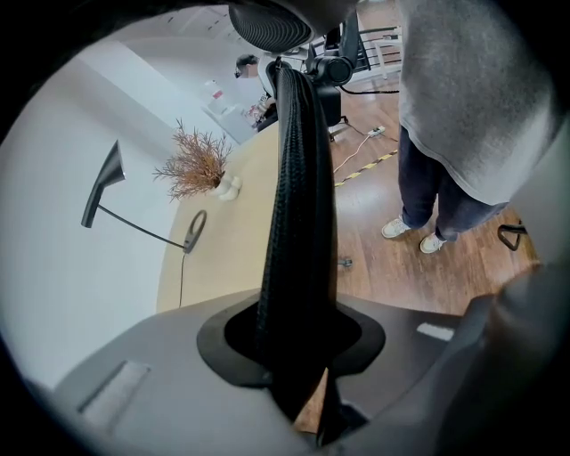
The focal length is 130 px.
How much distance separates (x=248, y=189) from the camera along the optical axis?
1.435 feet

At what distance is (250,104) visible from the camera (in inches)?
51.13

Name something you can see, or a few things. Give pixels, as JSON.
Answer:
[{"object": "black mesh backrest", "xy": [298, 223]}]

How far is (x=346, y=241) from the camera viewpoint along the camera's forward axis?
3.018ft

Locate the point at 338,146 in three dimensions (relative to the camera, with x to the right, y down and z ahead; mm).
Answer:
(562, -842, 1270)

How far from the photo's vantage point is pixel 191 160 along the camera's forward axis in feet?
1.039

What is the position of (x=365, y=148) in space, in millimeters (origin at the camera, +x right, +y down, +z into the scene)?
(767, -744, 1090)

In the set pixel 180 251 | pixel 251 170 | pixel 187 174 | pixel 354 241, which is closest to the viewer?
pixel 187 174

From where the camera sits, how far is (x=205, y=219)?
0.529 m

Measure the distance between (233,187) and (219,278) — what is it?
29.7cm

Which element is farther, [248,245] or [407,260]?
[407,260]

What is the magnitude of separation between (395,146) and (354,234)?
3.088ft

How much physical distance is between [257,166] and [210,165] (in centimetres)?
16.9

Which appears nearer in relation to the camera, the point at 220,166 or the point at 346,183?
the point at 220,166

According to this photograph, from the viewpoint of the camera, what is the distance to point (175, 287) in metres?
0.483

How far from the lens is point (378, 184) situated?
924 millimetres

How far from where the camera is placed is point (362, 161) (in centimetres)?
107.0

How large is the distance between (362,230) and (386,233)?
0.553 ft
